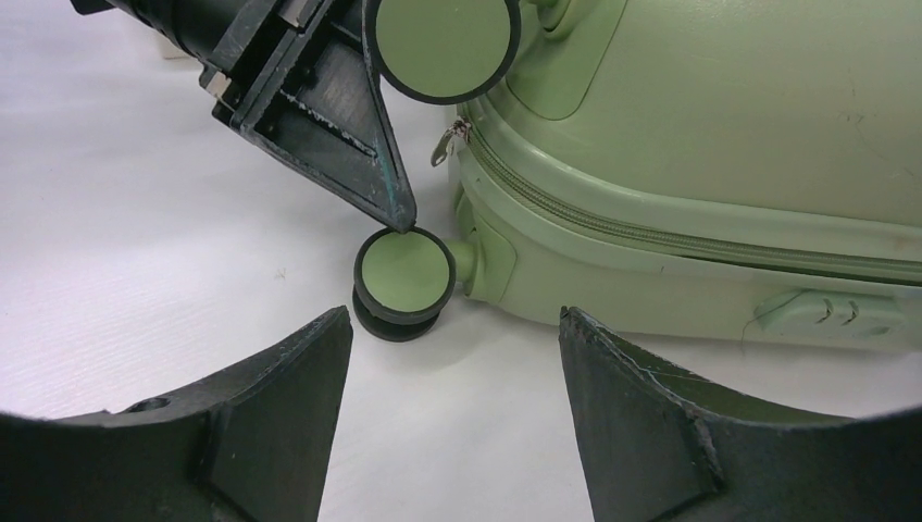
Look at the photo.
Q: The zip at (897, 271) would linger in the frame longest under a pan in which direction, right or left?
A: right
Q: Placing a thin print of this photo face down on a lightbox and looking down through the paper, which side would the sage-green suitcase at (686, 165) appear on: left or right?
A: left
